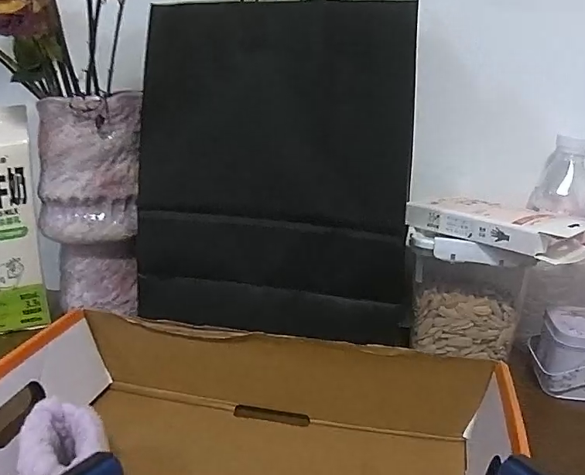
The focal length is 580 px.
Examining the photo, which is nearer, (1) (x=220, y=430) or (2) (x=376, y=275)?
(1) (x=220, y=430)

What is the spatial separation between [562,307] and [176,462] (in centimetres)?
37.7

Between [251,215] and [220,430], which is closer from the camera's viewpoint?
[220,430]

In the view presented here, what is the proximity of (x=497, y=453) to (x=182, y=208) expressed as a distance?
0.352 meters

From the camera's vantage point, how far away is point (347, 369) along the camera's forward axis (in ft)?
1.302

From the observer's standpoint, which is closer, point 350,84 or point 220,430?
point 220,430

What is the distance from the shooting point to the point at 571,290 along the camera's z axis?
0.517m

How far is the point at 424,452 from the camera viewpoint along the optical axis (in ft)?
1.238

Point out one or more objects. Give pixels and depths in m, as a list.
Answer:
- seed jar (466,307): 0.492 m

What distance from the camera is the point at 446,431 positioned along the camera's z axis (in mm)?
390

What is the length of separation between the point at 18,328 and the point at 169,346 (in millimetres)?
234

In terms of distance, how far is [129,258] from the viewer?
22.64 inches

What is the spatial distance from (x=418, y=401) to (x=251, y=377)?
0.124 m

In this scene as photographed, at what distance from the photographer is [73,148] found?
51.9 cm

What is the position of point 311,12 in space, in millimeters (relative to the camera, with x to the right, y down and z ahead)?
(15, -192, 463)

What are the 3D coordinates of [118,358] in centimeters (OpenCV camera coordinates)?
(-14.1, 9.4, 44.2)

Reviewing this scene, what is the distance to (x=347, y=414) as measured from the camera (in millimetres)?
406

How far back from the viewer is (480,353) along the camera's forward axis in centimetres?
49.8
